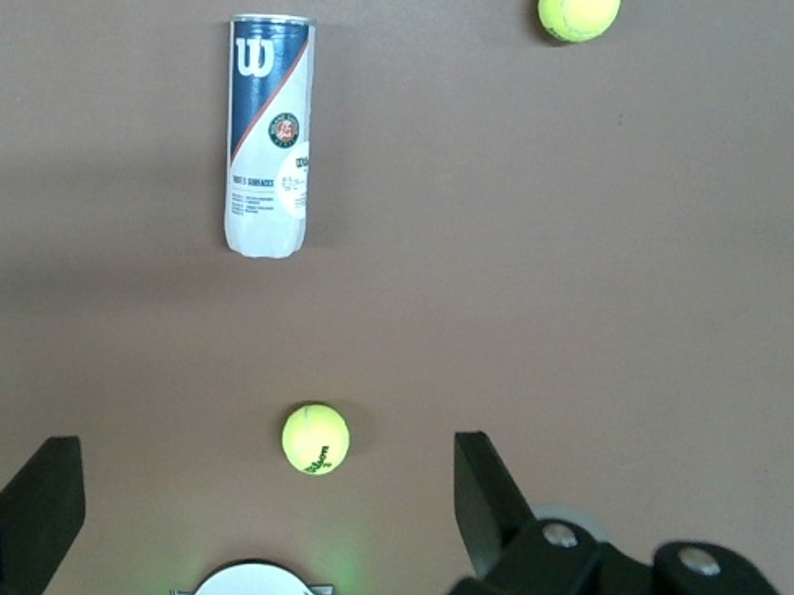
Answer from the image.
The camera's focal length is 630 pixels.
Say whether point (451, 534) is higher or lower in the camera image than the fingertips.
lower
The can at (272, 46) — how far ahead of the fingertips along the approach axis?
about 0.377 meters
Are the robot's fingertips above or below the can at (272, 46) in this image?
below
